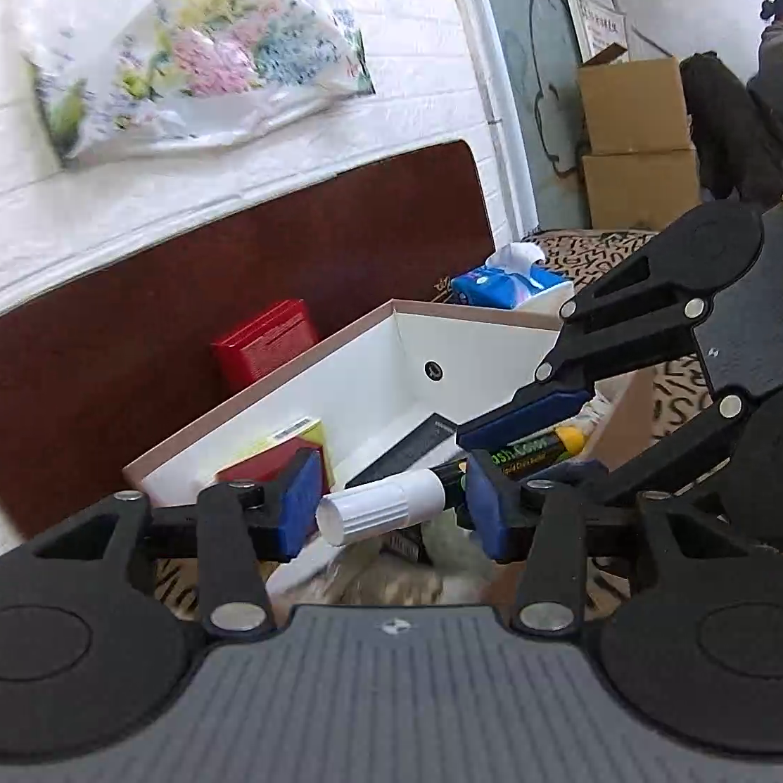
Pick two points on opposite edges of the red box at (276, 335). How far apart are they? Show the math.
Physical size ≈ 9.1 cm
Edges: (220, 370), (308, 316)
Size in the image = sqrt((308 - 220)^2 + (370 - 316)^2) = 103 px
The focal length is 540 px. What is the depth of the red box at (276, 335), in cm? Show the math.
Depth = focal length * physical size / size in the image = 540 * 9.1 / 103 = 47.7 cm
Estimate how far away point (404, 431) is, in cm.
45.7
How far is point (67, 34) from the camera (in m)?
0.299
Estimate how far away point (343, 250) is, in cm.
54.3
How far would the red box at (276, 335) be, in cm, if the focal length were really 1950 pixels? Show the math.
Depth = focal length * physical size / size in the image = 1950 * 9.1 / 103 = 172.3 cm
